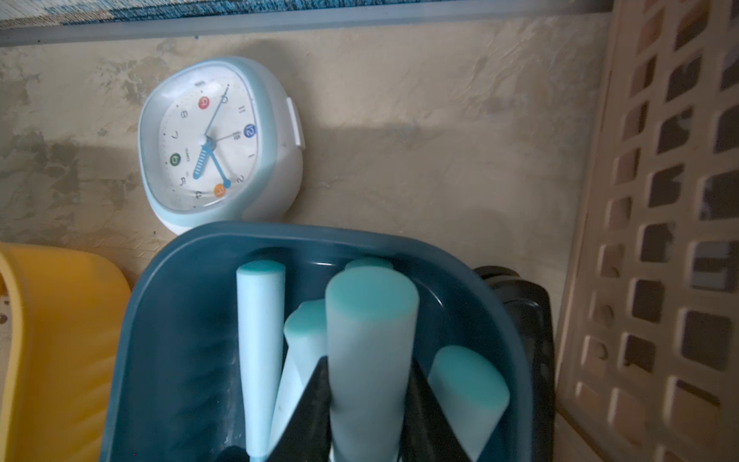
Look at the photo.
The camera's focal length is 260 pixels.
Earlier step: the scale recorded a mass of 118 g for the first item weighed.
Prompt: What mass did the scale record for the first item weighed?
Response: 118 g

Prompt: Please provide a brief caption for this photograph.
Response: Gripper above a bin beside a clock

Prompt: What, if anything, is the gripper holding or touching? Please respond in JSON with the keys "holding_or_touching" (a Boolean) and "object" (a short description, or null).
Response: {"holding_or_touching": true, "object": "pale cylindrical object with a light teal end"}

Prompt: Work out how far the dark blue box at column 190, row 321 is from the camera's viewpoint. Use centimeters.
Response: 13.9 cm

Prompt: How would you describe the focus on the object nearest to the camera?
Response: Soft and slightly blurred

